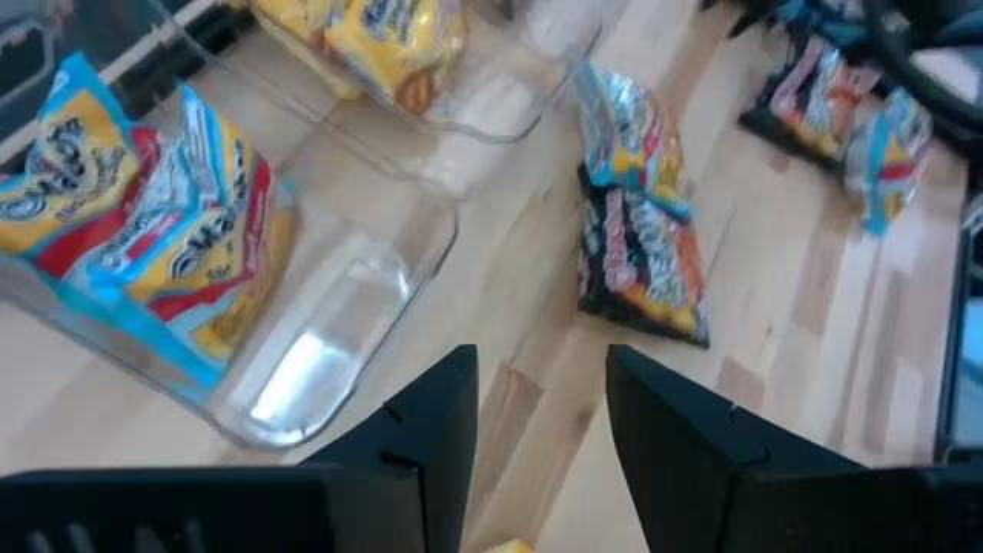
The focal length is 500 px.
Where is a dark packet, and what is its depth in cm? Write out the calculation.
Position in the image: (639, 254)
Opposite edges: (580, 258), (697, 256)
Size in pixels = sqrt((697 - 580)^2 + (258 - 256)^2) = 117 px
Actual size ≈ 9.8 cm
Depth = focal length * actual size / size in pixels = 500 * 9.8 / 117 = 41.9 cm
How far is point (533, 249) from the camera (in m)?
0.418
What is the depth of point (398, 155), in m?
0.411
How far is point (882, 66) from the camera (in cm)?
61.4
